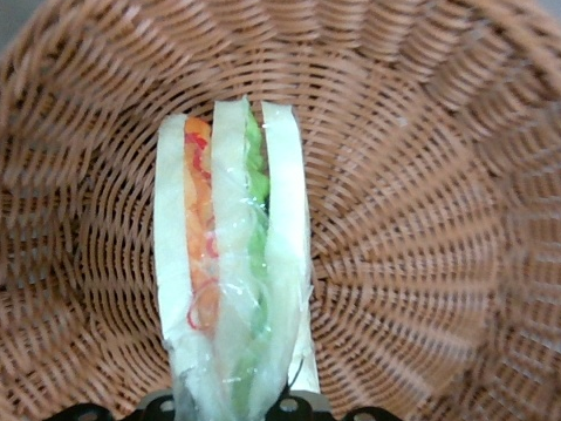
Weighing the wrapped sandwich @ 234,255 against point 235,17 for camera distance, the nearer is the wrapped sandwich @ 234,255.
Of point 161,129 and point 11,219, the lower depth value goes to point 161,129.
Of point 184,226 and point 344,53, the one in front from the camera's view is point 184,226.
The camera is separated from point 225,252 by 13.8 centimeters.
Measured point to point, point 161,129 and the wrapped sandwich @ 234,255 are 5.9 centimeters apart.
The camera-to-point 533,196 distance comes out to 19.8 centimeters.
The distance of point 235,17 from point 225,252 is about 10.7 centimeters.
